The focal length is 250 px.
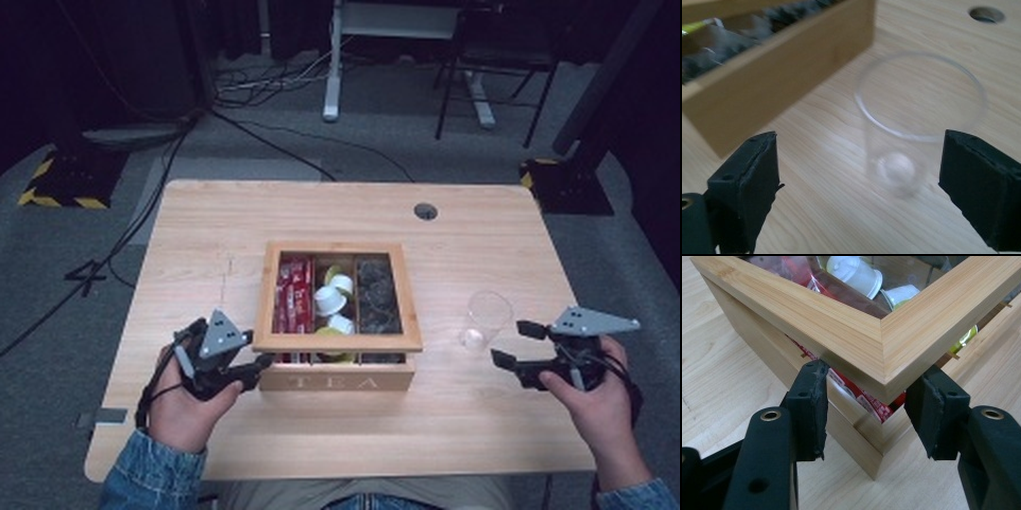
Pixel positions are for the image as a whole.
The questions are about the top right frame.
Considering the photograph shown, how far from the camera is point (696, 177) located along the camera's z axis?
0.205 m

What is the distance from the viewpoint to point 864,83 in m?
0.280

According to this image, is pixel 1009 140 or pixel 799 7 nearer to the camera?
pixel 1009 140

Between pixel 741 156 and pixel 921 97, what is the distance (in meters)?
0.226

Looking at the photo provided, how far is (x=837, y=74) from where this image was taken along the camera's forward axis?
28.9 centimetres

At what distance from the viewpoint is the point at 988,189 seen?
0.074 metres

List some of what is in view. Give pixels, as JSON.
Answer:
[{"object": "clear round cup", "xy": [916, 133]}]

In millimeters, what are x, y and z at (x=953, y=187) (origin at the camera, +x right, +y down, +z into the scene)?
(37, 22, 92)

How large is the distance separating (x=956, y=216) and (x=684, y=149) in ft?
0.801

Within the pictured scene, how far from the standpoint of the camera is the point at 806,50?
9.12 inches

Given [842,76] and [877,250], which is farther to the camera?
[842,76]

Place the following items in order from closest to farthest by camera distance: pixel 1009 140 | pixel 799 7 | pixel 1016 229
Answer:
pixel 1016 229 < pixel 1009 140 < pixel 799 7

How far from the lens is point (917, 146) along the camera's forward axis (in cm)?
22.8

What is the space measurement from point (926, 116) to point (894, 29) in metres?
0.157

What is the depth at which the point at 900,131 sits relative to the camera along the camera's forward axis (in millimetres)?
238

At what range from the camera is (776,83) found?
8.77 inches

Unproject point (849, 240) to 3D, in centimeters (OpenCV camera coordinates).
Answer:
(-0.2, 8.3, 17.8)

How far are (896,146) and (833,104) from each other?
0.261 ft
